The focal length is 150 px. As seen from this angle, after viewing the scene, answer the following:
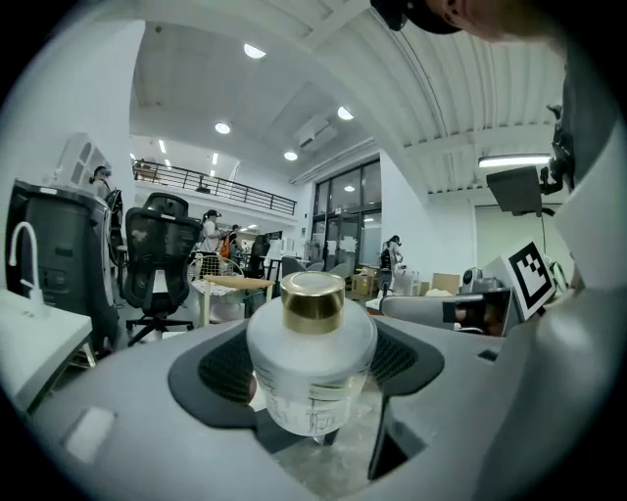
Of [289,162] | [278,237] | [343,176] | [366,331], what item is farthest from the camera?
[278,237]

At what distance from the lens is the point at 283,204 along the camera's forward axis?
272.63 inches

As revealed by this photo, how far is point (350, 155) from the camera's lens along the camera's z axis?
4809 mm

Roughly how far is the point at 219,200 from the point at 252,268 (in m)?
3.969

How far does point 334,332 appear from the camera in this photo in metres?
0.061

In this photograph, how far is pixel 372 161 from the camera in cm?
463.2

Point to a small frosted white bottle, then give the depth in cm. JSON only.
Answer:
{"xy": [311, 366], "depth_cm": 5.1}

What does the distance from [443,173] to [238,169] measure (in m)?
6.799

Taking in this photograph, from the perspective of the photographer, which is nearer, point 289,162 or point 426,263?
point 426,263

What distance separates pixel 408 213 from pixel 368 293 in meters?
2.281

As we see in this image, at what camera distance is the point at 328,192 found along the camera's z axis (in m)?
6.126

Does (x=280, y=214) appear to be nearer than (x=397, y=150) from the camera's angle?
No

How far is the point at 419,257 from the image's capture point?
10.357 feet

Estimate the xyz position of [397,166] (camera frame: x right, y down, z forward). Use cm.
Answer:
(133.9, -128.6, 198.9)

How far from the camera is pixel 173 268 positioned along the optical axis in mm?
858

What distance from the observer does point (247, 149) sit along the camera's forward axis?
5.090 meters

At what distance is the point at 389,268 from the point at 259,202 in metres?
5.721

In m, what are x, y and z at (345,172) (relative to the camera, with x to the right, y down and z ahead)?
(1.323, -3.033, 5.519)
